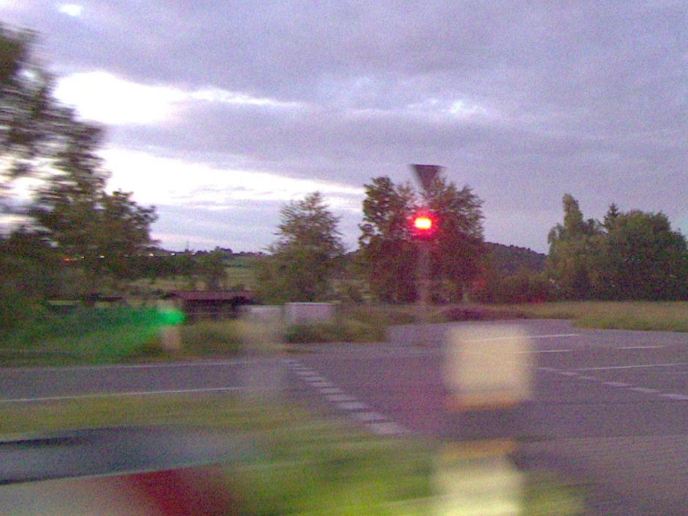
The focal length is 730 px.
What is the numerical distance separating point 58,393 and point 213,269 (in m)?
59.8

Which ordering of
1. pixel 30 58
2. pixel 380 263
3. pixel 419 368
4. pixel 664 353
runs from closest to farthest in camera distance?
pixel 419 368 < pixel 664 353 < pixel 30 58 < pixel 380 263

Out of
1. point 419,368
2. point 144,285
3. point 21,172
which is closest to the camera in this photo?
point 419,368

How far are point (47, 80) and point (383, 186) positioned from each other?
63282 mm

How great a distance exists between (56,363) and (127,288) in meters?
58.2

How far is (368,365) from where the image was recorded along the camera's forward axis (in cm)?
1277

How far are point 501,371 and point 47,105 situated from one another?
10368mm

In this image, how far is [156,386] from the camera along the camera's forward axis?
10.3 m

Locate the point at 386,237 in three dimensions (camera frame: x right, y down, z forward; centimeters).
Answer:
(482, -211, 8017)

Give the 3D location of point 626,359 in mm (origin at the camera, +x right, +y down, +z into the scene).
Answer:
(5562, 1934, 13694)

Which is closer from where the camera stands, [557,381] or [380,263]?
[557,381]

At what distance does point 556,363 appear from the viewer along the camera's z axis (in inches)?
506

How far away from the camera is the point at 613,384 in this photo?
9.80 metres

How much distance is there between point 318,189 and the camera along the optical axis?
75.3 meters

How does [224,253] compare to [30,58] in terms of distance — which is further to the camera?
[224,253]

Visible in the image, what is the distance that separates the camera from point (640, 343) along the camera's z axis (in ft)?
57.8

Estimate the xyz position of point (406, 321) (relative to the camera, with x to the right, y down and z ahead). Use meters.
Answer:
(2.72, 2.59, 31.07)

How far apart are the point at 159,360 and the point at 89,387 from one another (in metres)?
3.44

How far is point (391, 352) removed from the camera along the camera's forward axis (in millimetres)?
15673

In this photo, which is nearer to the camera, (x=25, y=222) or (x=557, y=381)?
(x=557, y=381)

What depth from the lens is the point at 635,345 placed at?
17.1m

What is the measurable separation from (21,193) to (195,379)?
9.82 metres

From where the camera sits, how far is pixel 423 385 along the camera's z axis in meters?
10.2
